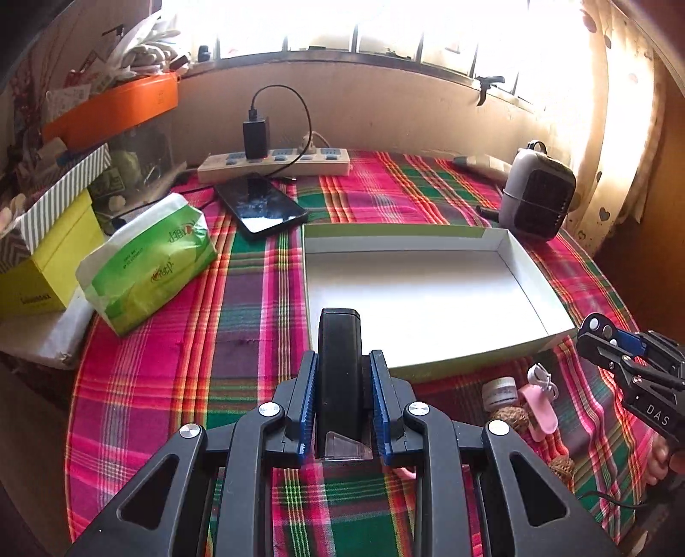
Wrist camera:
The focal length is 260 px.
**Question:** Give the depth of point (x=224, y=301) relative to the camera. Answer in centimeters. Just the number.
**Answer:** 21.6

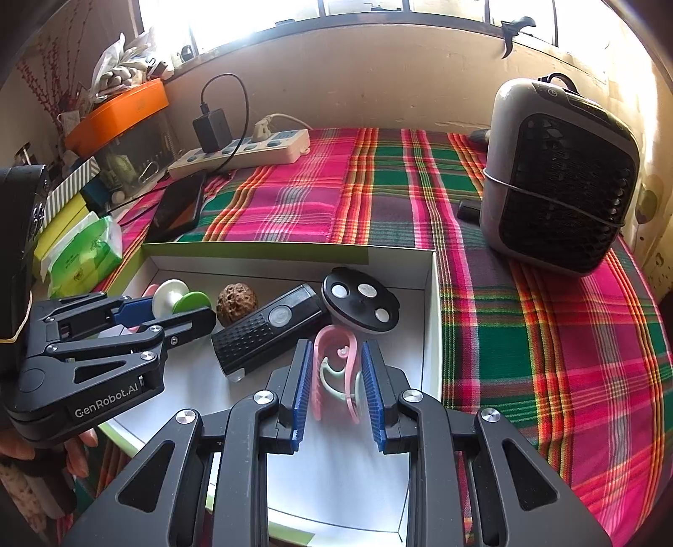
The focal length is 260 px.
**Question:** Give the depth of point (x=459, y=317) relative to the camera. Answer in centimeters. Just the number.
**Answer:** 14.5

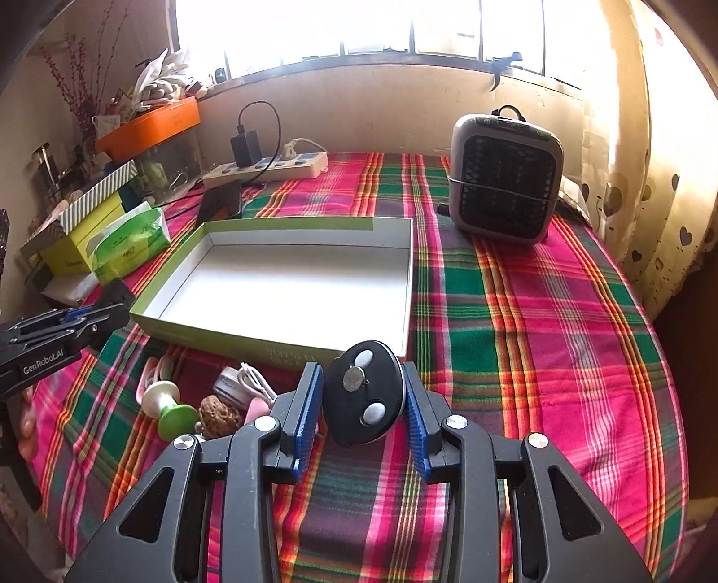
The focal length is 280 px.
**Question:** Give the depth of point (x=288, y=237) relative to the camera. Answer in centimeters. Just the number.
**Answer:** 28.2

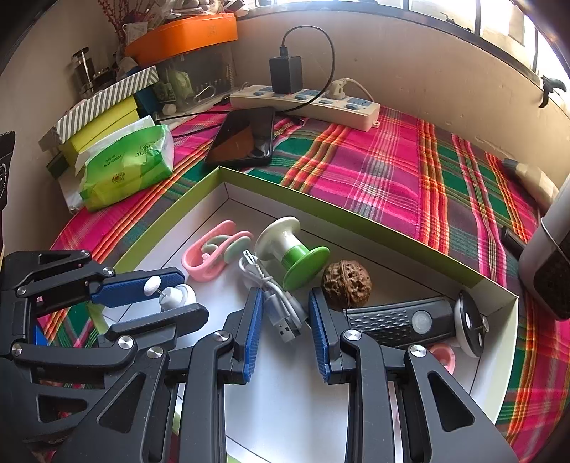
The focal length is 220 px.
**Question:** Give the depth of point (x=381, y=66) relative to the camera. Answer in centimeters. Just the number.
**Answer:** 28.9

